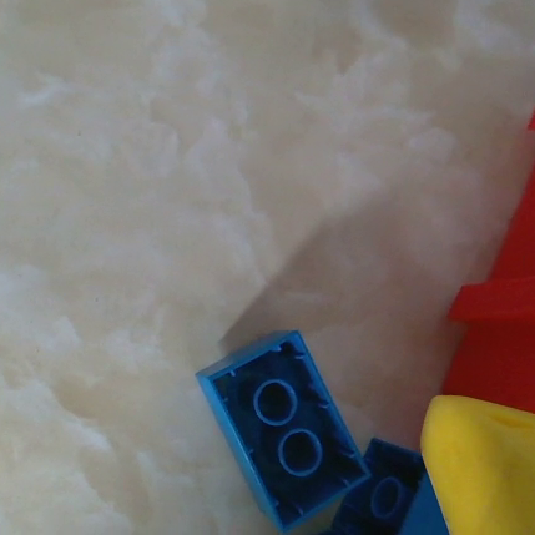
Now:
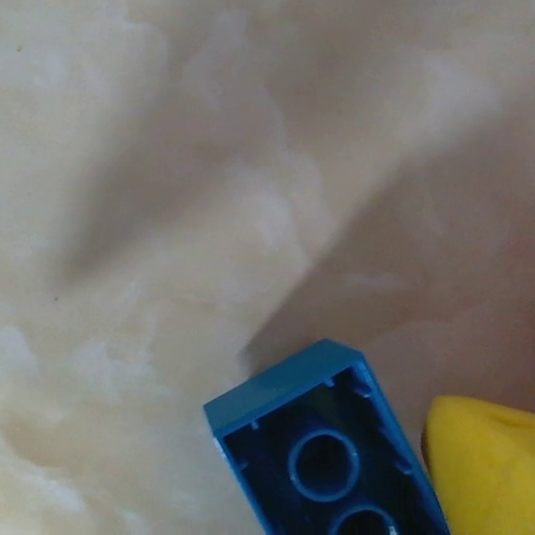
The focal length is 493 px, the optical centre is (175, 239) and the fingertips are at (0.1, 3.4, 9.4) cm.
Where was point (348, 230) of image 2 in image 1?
[290, 262]
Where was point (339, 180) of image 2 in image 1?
[285, 229]
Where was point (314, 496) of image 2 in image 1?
[269, 422]
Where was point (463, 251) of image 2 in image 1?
[363, 280]
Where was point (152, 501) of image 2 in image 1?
[156, 444]
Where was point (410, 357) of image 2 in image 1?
[330, 347]
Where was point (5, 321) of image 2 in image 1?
[60, 313]
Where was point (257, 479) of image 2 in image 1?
[233, 410]
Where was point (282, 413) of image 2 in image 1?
[249, 368]
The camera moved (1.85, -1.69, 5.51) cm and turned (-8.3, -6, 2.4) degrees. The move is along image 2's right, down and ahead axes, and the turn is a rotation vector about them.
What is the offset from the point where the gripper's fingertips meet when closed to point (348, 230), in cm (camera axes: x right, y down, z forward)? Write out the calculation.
Match in image 1: (290, 262)
Lens distortion: small
Without the rotation = (290, 262) rotated by (8.3, 6, -2.4) degrees = (346, 184)
Parallax in y = 184 - 230 = -46 px
Pixels from centre = 184 - 239 = -55 px
Depth = (focal length × move down - pixels from centre × move ahead) / parallax = (493 × (-1.69) - (-55) × 5.51) / (-46) = (-833.17 - (-303.05)) / (-46) = -530.12 / (-46) = 11.5 cm
Right of the camera = (x - centre x) × depth / focal length = (348 - 175) × 11.5 / 493 = 4.0 cm
Down from the camera = (y - centre y) × depth / focal length = (230 - 239) × 11.5 / 493 = -0.2 cm
Offset = (right, down, depth) - fingertips = (4.0, -0.2, 11.5) - (0.1, 3.4, 9.4) = (3.9, -3.6, 2.1) cm
Between the fingers? no
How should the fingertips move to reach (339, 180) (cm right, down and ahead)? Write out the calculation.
Match in image 1: (285, 229)
Lens distortion: small
Without the rotation = (285, 229) rotated by (8.3, 6, -2.4) degrees = (341, 149)
Parallax in y = 149 - 180 = -31 px
Pixels from centre = 149 - 239 = -90 px
Depth = (focal length × move down - pixels from centre × move ahead) / parallax = (493 × (-1.69) - (-90) × 5.51) / (-31) = (-833.17 - (-495.9)) / (-31) = -337.27 / (-31) = 10.9 cm
Right of the camera = (x - centre x) × depth / focal length = (339 - 175) × 10.9 / 493 = 3.6 cm
Down from the camera = (y - centre y) × depth / focal length = (180 - 239) × 10.9 / 493 = -1.3 cm
Offset = (right, down, depth) - fingertips = (3.6, -1.3, 10.9) - (0.1, 3.4, 9.4) = (3.5, -4.7, 1.5) cm
Between the fingers? no
